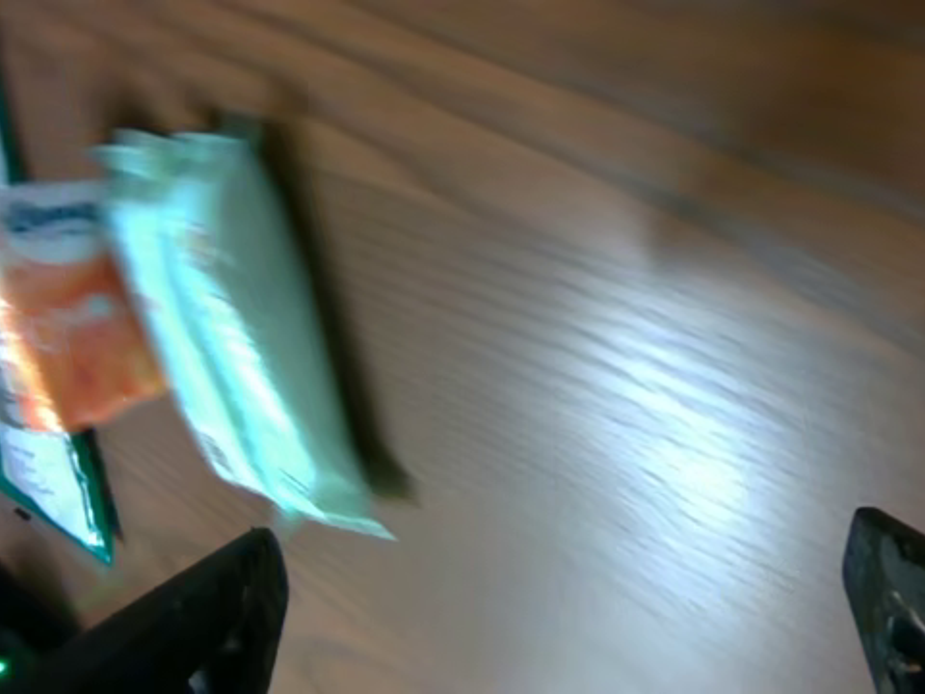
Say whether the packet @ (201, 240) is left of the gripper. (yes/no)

yes

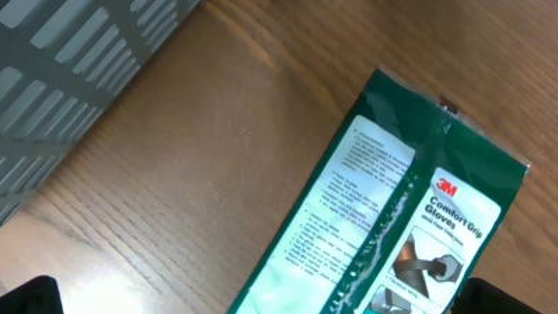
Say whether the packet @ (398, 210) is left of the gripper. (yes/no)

no

